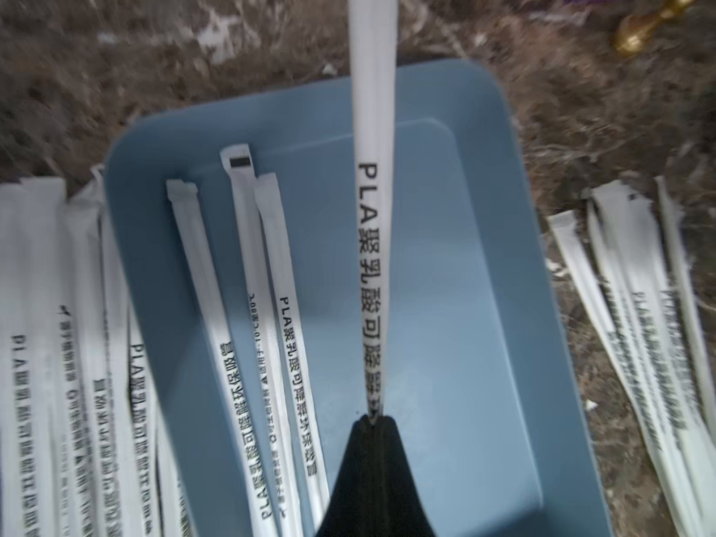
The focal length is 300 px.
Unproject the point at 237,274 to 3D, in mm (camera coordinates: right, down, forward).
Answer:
(-65, 3, 165)

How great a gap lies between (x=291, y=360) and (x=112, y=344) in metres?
0.088

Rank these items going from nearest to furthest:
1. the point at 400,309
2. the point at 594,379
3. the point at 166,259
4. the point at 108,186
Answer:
1. the point at 108,186
2. the point at 166,259
3. the point at 400,309
4. the point at 594,379

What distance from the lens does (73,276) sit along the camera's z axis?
0.500ft

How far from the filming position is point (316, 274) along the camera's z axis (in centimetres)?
17.1

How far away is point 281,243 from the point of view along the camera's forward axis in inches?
6.61

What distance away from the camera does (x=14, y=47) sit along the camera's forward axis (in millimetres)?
157

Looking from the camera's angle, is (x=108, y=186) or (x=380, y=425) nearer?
(x=380, y=425)

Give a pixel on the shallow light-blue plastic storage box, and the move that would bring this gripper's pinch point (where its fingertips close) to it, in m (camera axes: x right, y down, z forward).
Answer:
[465, 303], offset (0.063, -0.028, 0.088)

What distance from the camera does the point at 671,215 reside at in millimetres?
204

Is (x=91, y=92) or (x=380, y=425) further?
(x=91, y=92)

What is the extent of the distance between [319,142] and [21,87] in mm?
154

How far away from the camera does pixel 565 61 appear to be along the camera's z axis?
20.0 centimetres

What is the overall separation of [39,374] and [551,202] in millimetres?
302

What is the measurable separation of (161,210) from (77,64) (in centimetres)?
9.0

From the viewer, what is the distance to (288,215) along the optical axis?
17.0 cm

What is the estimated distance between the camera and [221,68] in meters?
0.170

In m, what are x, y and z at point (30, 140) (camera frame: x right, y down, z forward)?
(-0.168, -0.062, 0.158)
